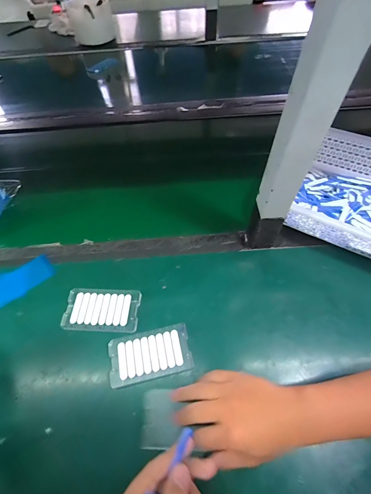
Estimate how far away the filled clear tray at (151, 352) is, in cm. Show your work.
Edges: (109, 374), (191, 354)
True size ≈ 12.9 cm
Apparent size = √((191 − 109)² + (374 − 354)²) = 84 px
Focal length ≈ 250 px
Distance from the camera = focal length × true size ÷ apparent size = 250 × 12.9 ÷ 84 = 38.4 cm
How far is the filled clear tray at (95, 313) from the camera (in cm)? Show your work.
Edges: (63, 314), (137, 318)
True size ≈ 12.6 cm
Apparent size = √((137 − 63)² + (318 − 314)²) = 74 px
Distance from the camera = focal length × true size ÷ apparent size = 250 × 12.6 ÷ 74 = 42.6 cm
